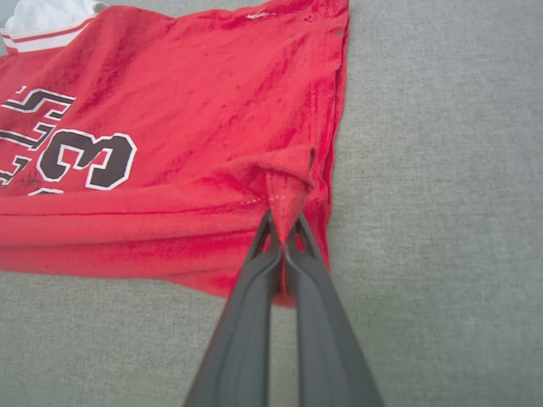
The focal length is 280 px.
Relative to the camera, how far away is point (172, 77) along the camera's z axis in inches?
9.05

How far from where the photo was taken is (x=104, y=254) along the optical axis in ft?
0.561

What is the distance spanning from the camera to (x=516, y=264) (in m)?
0.136

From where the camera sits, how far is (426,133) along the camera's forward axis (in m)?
0.169

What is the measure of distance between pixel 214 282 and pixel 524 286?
0.530 ft

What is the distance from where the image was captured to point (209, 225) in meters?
0.147

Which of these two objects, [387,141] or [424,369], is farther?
[387,141]

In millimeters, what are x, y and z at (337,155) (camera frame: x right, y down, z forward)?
(42, -30, 173)

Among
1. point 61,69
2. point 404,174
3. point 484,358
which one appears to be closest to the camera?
point 484,358

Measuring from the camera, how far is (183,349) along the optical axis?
15.4 cm

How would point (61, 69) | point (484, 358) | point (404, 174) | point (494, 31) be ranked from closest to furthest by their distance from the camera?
point (484, 358), point (404, 174), point (494, 31), point (61, 69)

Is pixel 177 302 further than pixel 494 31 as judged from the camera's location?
No

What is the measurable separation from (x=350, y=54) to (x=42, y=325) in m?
0.280

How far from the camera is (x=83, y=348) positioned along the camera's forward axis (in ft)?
0.538

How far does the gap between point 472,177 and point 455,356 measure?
9.7 centimetres

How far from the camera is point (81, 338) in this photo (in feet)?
0.546

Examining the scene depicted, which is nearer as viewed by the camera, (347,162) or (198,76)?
(347,162)

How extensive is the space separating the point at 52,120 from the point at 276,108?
186mm

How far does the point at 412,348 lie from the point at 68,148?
0.263 metres

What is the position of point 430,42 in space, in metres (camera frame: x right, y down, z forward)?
(0.119, -0.121, 0.200)

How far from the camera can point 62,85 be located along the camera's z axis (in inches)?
9.19

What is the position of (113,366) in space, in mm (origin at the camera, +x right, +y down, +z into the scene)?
(-90, 92, 158)

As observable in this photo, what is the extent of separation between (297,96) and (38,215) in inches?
7.03
